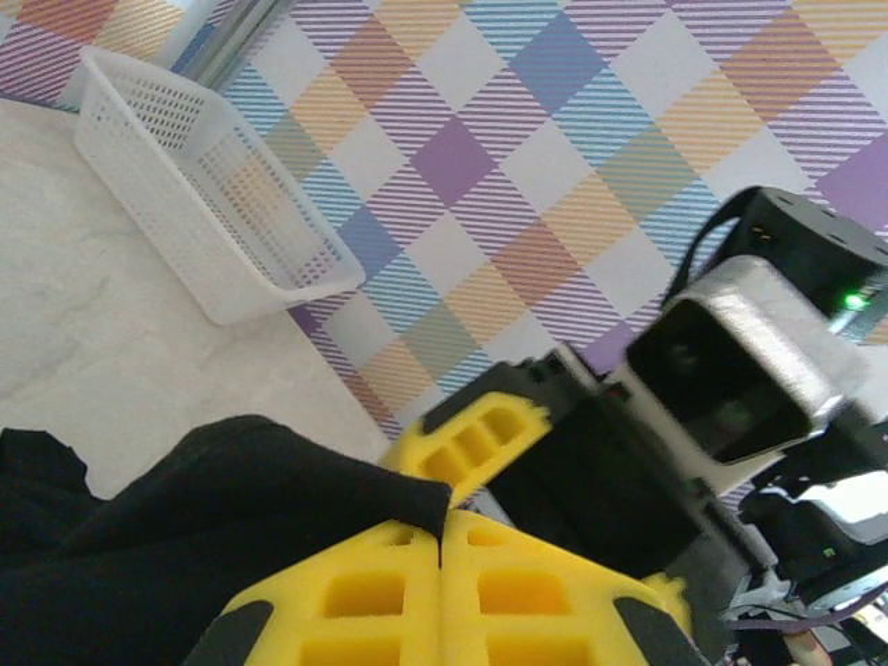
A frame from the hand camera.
Question: Suppose a robot must pull the basket at (239, 221), not push it, so it ends up further off-centre in the image. Which side of the basket at (239, 221) should the gripper hold, right or left?
Answer: Left

Question: If this image were projected onto a see-through screen, is the black cloth at (118, 582) on the right or left for viewers on the projector's side?
Answer: Left

